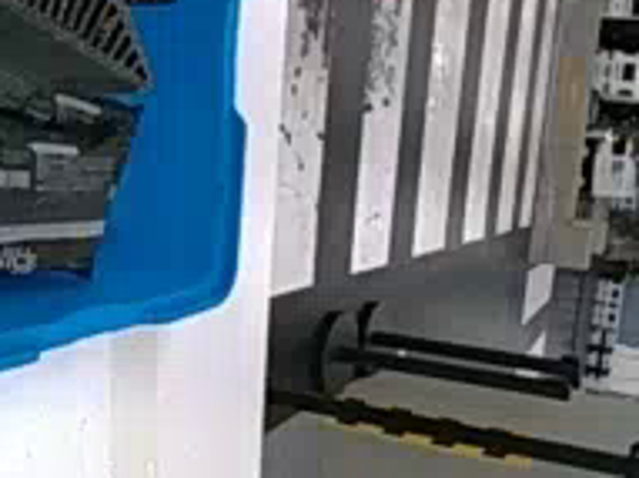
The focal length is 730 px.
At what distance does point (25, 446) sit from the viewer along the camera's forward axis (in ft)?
1.436

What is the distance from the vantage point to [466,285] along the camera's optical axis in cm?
453.9

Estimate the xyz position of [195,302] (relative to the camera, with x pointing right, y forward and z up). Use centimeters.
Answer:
(-7.2, 44.6, -3.9)

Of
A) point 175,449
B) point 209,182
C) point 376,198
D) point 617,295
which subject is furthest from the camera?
point 617,295

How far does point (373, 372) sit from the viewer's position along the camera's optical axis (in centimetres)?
302.7

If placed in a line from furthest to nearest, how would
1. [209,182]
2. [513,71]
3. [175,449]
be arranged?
[513,71], [175,449], [209,182]

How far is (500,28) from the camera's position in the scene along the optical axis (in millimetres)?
4410

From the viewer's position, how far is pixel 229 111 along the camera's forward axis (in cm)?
46.3

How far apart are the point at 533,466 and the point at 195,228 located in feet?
7.305

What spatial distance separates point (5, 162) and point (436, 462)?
2424mm

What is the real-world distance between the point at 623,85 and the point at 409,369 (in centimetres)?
734.0

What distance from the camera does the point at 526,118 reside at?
5544mm

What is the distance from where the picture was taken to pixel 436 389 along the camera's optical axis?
2.817 meters

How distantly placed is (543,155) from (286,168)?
16.352ft

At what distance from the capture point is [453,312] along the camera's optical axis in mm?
4331

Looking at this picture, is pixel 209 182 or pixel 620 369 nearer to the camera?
pixel 209 182

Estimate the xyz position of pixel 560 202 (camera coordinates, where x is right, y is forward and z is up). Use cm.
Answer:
(236.6, 691.0, 36.5)

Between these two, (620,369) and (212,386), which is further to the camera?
(620,369)

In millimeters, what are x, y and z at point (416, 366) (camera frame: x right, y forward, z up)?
(348, 2530, -452)

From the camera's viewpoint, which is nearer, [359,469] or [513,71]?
[359,469]

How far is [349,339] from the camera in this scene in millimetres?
2790

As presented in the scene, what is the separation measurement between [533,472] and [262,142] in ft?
6.932

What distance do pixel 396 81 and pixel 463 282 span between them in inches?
70.57
